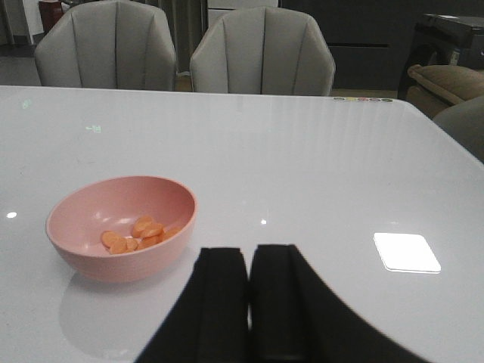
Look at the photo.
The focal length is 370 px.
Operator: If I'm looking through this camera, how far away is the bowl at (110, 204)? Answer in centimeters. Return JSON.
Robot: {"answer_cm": 40.6}
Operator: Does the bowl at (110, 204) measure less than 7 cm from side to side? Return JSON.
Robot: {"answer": false}
